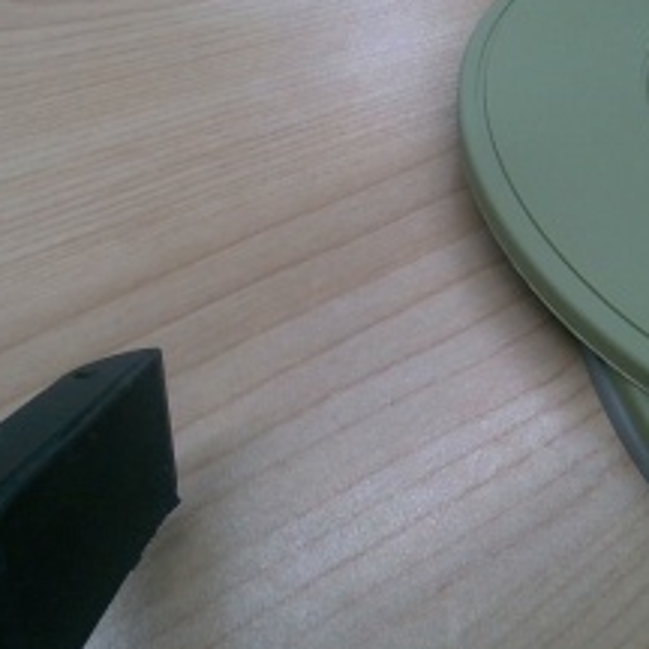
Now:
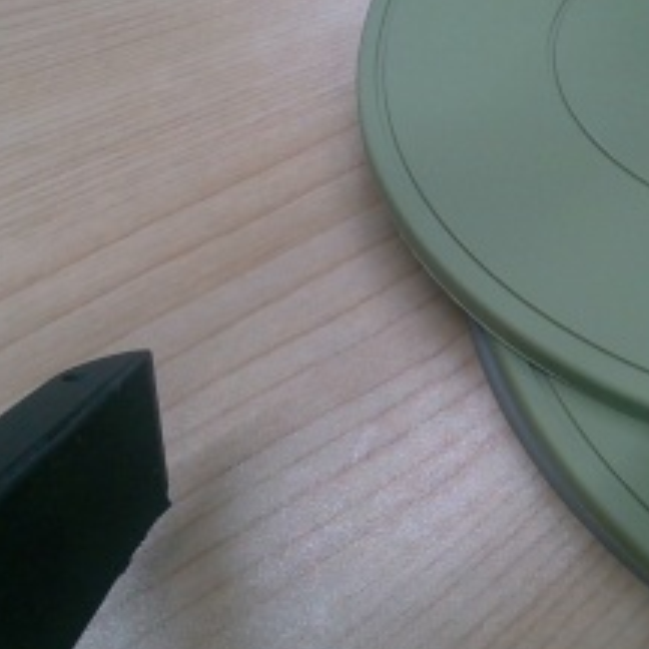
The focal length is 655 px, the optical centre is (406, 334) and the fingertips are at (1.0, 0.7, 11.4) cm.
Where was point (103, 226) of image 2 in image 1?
[210, 233]
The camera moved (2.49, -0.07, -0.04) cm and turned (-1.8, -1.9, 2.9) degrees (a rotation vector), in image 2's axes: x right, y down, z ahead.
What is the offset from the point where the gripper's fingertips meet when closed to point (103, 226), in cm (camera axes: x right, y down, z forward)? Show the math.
In image 1: (210, 233)
Lens distortion: small
Without the rotation = (210, 233) rotated by (1.8, 1.9, -2.9) degrees = (227, 222)
Parallax in x = 227 - 103 = 124 px
Pixels from centre = 227 - 406 = -179 px
Depth = (focal length × move right - pixels from centre × move ahead) / parallax = (655 × 2.49 - (-179) × (-0.04)) / 124 = (1630.95 - 7.16) / 124 = 1623.79 / 124 = 13.1 cm
Right of the camera = (x - centre x) × depth / focal length = (103 - 406) × 13.1 / 655 = -6.1 cm
Down from the camera = (y - centre y) × depth / focal length = (226 - 334) × 13.1 / 655 = -2.2 cm
Offset = (right, down, depth) - fingertips = (-6.1, -2.2, 13.1) - (1.0, 0.7, 11.4) = (-7.1, -2.9, 1.7) cm
Between the fingers? no
